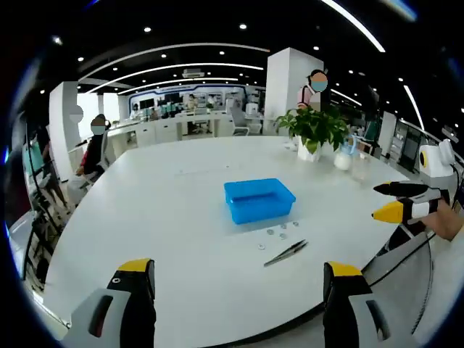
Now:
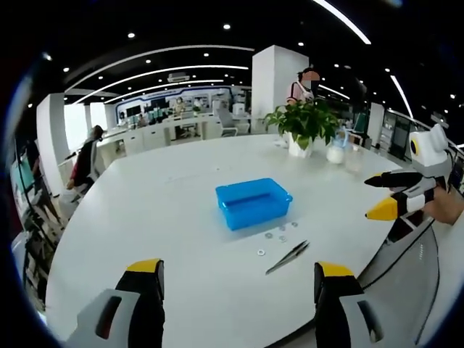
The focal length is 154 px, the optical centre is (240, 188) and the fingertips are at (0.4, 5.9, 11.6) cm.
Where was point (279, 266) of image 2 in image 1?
[276, 261]
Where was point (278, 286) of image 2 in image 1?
[274, 280]
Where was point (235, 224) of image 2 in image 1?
[239, 219]
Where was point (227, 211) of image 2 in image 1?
[233, 206]
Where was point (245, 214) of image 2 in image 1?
[250, 210]
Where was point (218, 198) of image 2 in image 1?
[226, 193]
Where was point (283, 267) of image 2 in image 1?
[281, 262]
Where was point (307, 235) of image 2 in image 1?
[307, 235]
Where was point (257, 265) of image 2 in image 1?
[256, 258]
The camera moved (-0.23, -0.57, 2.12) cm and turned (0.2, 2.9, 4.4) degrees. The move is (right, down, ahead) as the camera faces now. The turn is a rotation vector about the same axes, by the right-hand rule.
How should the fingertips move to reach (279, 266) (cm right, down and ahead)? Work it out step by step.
Same point in image 1: (276, 261)
Lens distortion: too large to triangulate
Estimated depth ≈ 26.0 cm
Right of the camera ≈ 7.4 cm
Down from the camera ≈ 14.8 cm
Offset = (right, down, depth) − fingertips = (7.4, 14.8, 26.0) − (0.4, 5.9, 11.6) = (7.0, 8.9, 14.4) cm
Is that point where the fingertips would close? no
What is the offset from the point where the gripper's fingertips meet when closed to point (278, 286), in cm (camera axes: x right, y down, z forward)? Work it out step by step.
Same point in image 1: (274, 280)
Lens distortion: too large to triangulate
Estimated depth ≈ 22.3 cm
Right of the camera ≈ 6.6 cm
Down from the camera ≈ 17.1 cm
Offset = (right, down, depth) − fingertips = (6.6, 17.1, 22.3) − (0.4, 5.9, 11.6) = (6.2, 11.2, 10.7) cm
Is that point where the fingertips would close? no
